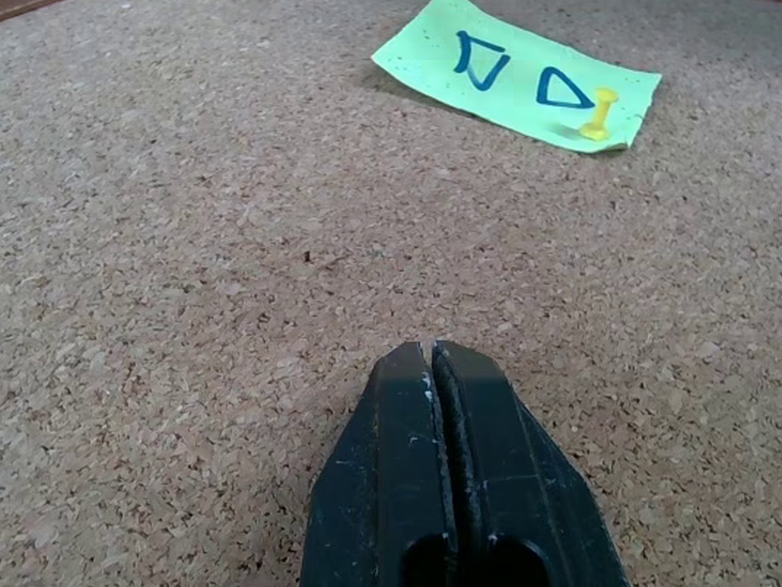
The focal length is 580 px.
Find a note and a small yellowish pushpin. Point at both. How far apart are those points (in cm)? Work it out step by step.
Note: pixel (512, 67), depth ≈ 17.9 cm
Small yellowish pushpin: pixel (604, 104), depth ≈ 16.9 cm
Offset in the image plane ≈ 2.9 cm
Depth offset = 17.9 - 16.9 = 1.0 cm
Straight-line distance = √(offset in the image plane² + depth offset²) = √(2.9² + 1.0²) = 3.1 cm
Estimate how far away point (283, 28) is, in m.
0.191
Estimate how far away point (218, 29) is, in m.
0.188
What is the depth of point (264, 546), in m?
0.088
